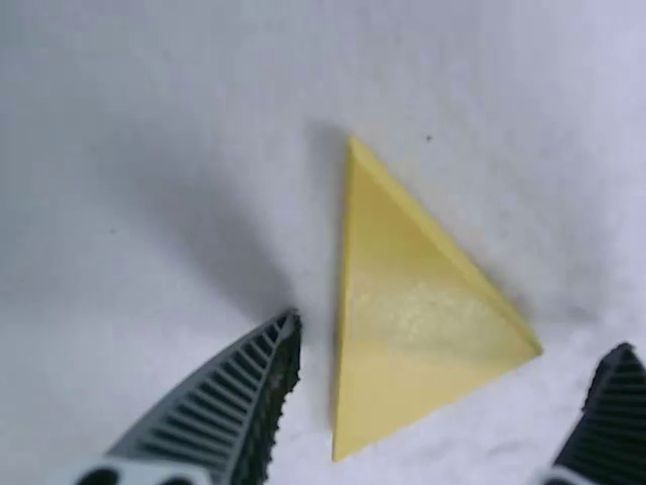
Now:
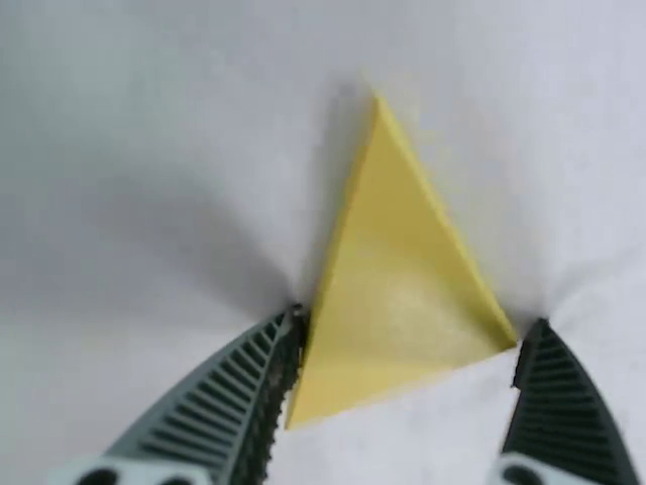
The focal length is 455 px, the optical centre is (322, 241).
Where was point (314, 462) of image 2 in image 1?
hidden
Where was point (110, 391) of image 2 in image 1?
[31, 288]
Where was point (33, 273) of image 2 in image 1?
out of view
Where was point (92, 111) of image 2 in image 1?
out of view
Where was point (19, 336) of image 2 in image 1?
out of view
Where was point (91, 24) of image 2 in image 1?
out of view
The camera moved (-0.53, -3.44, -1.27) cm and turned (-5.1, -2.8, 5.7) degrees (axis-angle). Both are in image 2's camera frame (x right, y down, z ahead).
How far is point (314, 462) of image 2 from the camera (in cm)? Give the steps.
Match in image 1: hidden, so can't triangulate
Estimated depth: about 15.2 cm
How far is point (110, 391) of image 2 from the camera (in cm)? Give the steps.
Match in image 1: (31, 288)
Lens distortion: small
Without the rotation = (31, 288) rotated by (5.1, 2.8, -5.7) degrees = (67, 273)
Parallax in y = 273 - 391 = -118 px
Pixels from centre = 273 - 241 = 32 px
Depth = (focal length * move down - pixels from centre * move ahead) / parallax = (455 * (-3.44) - 32 * (-1.27)) / (-118) = (-1565.2 - (-40.64)) / (-118) = -1524.56 / (-118) = 12.9 cm
